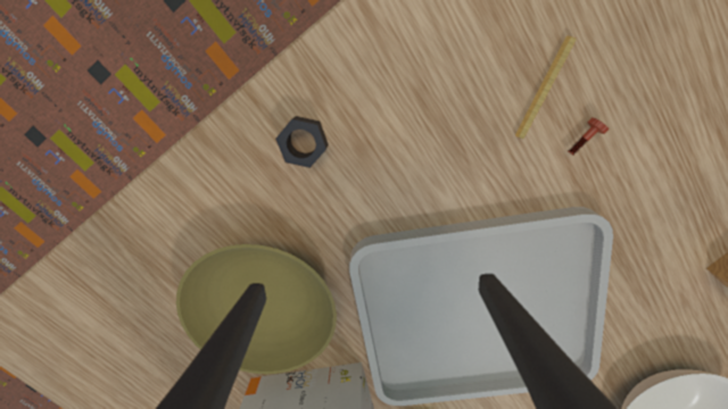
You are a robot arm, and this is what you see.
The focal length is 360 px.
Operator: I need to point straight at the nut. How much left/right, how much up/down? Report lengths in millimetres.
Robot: left: 54 and up: 12
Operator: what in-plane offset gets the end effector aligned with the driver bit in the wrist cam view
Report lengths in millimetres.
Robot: right: 125 and up: 59
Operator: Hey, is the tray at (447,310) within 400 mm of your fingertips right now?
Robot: Yep
